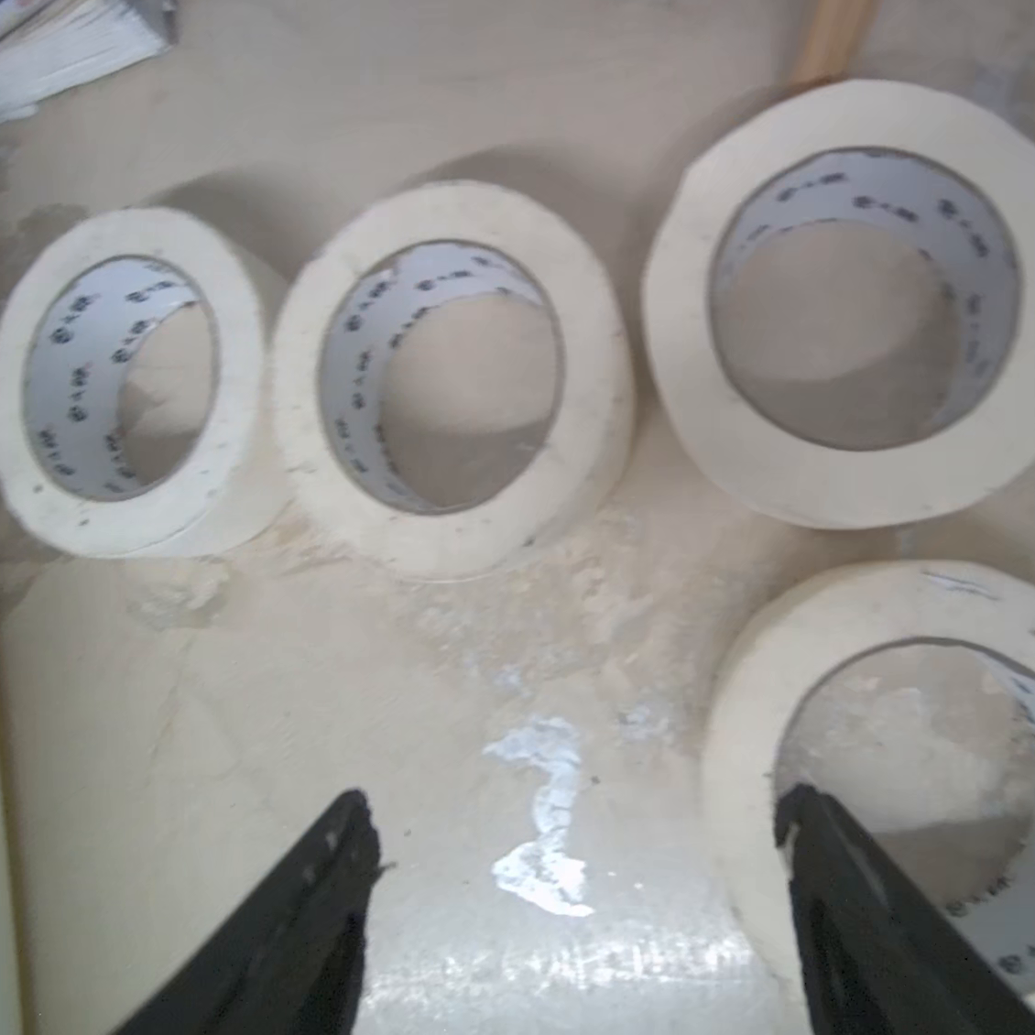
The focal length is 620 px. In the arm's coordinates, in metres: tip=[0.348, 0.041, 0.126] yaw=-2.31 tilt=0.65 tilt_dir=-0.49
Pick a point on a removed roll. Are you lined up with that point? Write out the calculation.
Removed roll: at (451, 242)
Going straight down, the gripper lands at: (649, 706)
Offset right in the image ~ -0.058 m
Offset up in the image ~ 0.135 m
Image right, in the arm's axes = (cos(yaw), sin(yaw)) = (cos(-2.31), sin(-2.31)) = (-0.674, -0.739)
Image up, in the arm's axes = (-sin(yaw), cos(yaw)) = (0.739, -0.674)
Move = offset right * image right + offset up * image up = -0.058 * (-0.674, -0.739) + 0.135 * (0.739, -0.674) = (0.139, -0.048) m
Goal = tip + move = (0.348, 0.041) + (0.139, -0.048) = (0.487, -0.007) m
Distance to move = sqrt(0.139**2 + (-0.048)**2) = 0.147 m
Lined up (within 0.02 m)? 0.147 >= 0.02, so no
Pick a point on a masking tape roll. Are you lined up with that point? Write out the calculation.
Masking tape roll: at (139, 265)
Going straight down, the gripper lands at: (649, 706)
Offset right in the image ~ -0.178 m
Offset up in the image ~ 0.140 m
Image right, in the arm's axes = (cos(yaw), sin(yaw)) = (cos(-2.31), sin(-2.31)) = (-0.674, -0.739)
Image up, in the arm's axes = (-sin(yaw), cos(yaw)) = (0.739, -0.674)
Move = offset right * image right + offset up * image up = -0.178 * (-0.674, -0.739) + 0.140 * (0.739, -0.674) = (0.223, 0.037) m
Goal = tip + move = (0.348, 0.041) + (0.223, 0.037) = (0.571, 0.078) m
Distance to move = sqrt(0.223**2 + 0.037**2) = 0.226 m
Lined up (within 0.02 m)? 0.226 >= 0.02, so no
